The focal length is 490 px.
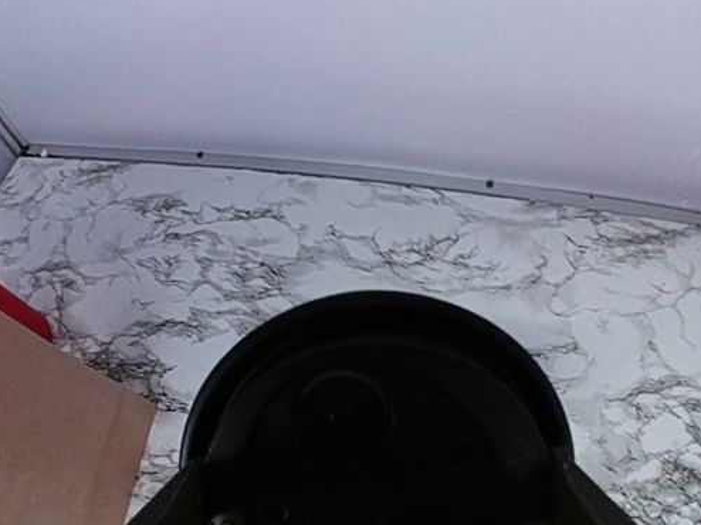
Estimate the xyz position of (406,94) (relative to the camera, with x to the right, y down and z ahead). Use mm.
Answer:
(61, -183, 511)

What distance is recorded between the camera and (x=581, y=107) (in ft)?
1.50

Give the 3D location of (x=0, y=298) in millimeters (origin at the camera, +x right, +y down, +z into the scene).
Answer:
(-407, 46, 470)

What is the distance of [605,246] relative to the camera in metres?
0.51

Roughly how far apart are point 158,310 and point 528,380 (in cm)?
52.5

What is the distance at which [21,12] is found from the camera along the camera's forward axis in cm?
50.6

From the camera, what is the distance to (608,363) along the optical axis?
44.1cm

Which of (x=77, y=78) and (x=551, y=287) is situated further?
(x=77, y=78)

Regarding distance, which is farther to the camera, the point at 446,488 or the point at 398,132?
the point at 398,132

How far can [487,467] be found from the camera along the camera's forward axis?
0.09 metres

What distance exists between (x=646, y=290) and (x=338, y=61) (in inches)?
16.54

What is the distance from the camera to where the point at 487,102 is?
1.609 ft

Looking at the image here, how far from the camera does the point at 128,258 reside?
23.45 inches

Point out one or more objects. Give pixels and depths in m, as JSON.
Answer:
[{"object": "black lid", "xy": [375, 430], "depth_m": 0.089}]

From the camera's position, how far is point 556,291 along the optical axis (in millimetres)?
490

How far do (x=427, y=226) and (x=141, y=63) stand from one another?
16.46 inches

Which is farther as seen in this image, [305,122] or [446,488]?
[305,122]

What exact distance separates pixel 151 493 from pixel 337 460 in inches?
17.75
